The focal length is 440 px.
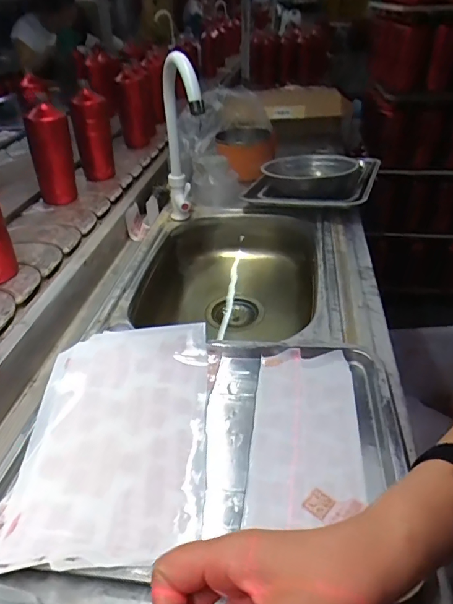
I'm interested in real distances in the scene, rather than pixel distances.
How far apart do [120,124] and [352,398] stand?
1.104 m

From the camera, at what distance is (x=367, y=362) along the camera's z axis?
527mm

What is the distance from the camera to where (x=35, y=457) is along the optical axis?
451 mm

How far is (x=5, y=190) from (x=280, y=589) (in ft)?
3.478

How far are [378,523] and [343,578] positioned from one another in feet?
0.137

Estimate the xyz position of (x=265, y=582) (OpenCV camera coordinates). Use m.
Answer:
(0.019, 0.138, 0.217)

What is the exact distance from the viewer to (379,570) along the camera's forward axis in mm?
214

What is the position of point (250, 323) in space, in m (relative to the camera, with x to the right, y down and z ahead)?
(0.041, 0.037, 0.760)

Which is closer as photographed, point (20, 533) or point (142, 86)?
point (20, 533)

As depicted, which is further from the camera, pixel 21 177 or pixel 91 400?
pixel 21 177

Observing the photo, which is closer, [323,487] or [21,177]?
[323,487]

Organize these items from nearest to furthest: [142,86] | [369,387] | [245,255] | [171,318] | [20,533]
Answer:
[20,533] < [369,387] < [245,255] < [171,318] < [142,86]

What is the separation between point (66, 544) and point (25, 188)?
2.765 feet

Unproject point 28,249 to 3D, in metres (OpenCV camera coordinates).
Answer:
(-0.345, -0.092, 0.769)

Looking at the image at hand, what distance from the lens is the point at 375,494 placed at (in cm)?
39.9

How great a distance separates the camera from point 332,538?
228 mm

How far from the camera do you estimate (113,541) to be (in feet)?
1.230

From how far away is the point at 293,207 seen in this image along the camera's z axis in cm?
88.6

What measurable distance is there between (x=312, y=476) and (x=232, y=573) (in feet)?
0.698

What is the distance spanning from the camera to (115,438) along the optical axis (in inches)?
18.69

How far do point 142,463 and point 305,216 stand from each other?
1.994 ft

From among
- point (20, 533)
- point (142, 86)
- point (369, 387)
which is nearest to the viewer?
point (20, 533)

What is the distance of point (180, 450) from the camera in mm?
455
